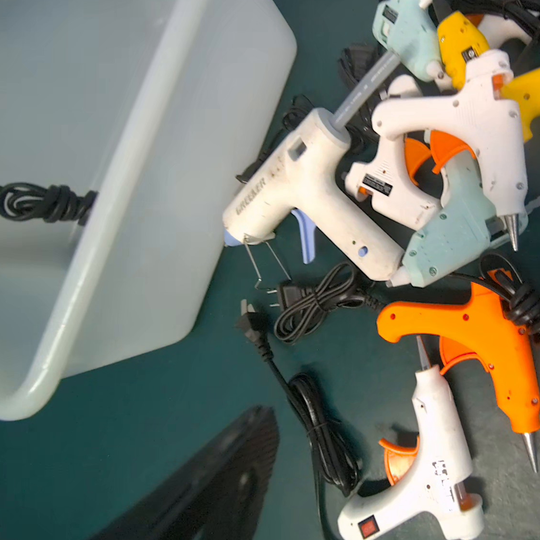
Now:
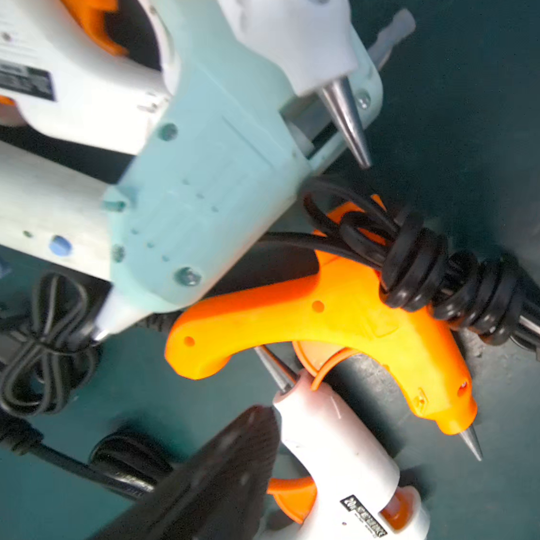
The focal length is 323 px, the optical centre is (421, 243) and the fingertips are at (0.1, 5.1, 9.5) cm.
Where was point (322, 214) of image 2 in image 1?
[486, 270]
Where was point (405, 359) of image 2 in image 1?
[505, 366]
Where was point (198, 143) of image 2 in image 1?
[452, 223]
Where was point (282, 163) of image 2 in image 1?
[481, 239]
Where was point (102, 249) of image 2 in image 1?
[379, 257]
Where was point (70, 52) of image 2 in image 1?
[405, 182]
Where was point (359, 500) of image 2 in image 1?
[445, 467]
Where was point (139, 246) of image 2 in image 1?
[421, 253]
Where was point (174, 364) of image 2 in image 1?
[379, 327]
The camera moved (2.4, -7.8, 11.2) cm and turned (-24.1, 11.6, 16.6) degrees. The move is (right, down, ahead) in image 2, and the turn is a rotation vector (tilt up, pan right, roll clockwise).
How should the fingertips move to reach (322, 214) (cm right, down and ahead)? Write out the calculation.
In image 1: (486, 270)
Lens distortion: small, but non-square pixels can throw off triangulation
Estimated depth ≈ 10.7 cm
Right of the camera = (x − centre x) × depth / focal length = (322 − 421) × 10.7 / 323 = -3.3 cm
Down from the camera = (y − centre y) × depth / focal length = (214 − 243) × 10.7 / 323 = -1.0 cm
Offset = (right, down, depth) − fingertips = (-3.3, -1.0, 10.7) − (0.1, 5.1, 9.5) = (-3.4, -6.1, 1.2) cm
Between the fingers? no
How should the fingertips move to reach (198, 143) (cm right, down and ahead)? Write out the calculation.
In image 1: (452, 223)
Lens distortion: small
With the camera's turn undone = (452, 223) rotated by (24.1, -11.6, -16.6) degrees = (356, 76)
Disparity in x = 356 − 198 = 158 px
Pixels from centre = 356 − 421 = -65 px
Depth = (focal length × move right − pixels from centre × move ahead) / disparity = (323 × 2.4 − (-65) × 11.2) / 158 = (775.2 − (-728)) / 158 = 1503.2 / 158 = 9.5 cm
Right of the camera ≈ -6.6 cm
Down from the camera ≈ -2.7 cm
Offset = (right, down, depth) − fingertips = (-6.6, -2.7, 9.5) − (0.1, 5.1, 9.5) = (-6.7, -7.8, 0.0) cm
Between the fingers? no
